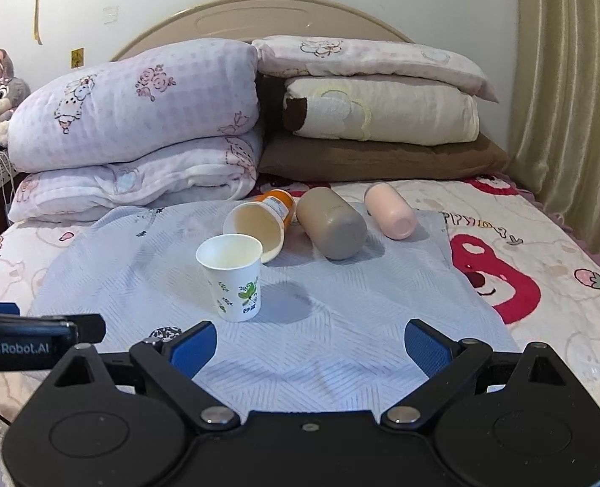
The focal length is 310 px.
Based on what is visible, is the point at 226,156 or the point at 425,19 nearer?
the point at 226,156

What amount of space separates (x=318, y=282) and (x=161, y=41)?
104.6cm

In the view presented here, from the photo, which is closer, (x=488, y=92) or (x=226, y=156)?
(x=226, y=156)

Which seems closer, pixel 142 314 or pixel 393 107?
pixel 142 314

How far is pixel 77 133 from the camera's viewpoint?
0.50m

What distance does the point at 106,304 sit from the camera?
14.01 inches

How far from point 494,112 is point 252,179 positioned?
114.6cm

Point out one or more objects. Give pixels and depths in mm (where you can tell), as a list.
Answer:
- pink cup (390, 211): 462 mm
- orange bottle (280, 203)
- curtain (582, 108)
- light blue cloth (329, 310): 352 mm
- taupe cup (333, 226): 406 mm

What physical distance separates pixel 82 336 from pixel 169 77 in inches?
20.57

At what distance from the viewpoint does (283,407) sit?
0.26 meters

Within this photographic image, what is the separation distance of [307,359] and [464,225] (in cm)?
45.0

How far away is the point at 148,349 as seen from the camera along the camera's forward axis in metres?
0.08

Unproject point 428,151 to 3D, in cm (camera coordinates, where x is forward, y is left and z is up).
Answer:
(70.9, -31.5, 22.9)

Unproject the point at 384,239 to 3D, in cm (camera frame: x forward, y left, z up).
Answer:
(46.9, -12.9, 0.6)

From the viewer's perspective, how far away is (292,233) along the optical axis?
0.50 metres

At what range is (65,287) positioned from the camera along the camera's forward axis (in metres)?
0.39

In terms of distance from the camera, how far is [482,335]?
31.0 cm

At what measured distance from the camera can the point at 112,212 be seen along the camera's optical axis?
57.0 cm
